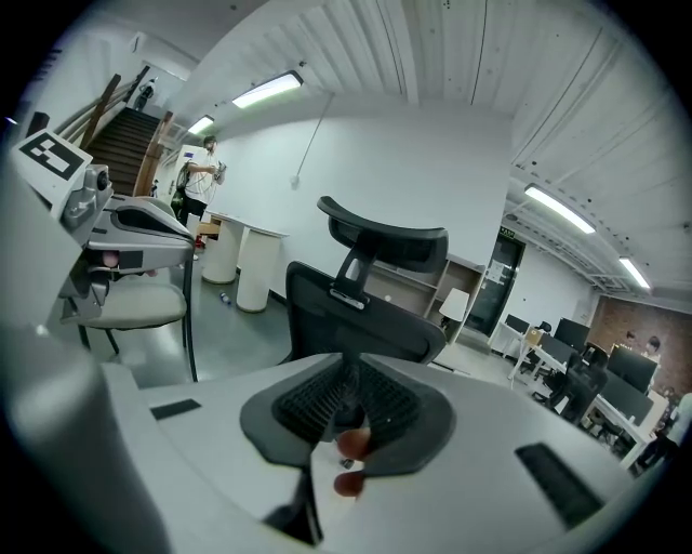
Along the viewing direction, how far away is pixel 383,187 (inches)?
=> 48.2in.
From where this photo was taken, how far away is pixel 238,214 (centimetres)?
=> 186.6cm.
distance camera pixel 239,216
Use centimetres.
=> 185.3cm.
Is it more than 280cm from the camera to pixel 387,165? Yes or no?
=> No.
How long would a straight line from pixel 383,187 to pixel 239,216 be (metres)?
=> 1.837m.
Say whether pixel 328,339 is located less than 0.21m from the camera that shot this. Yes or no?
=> No.
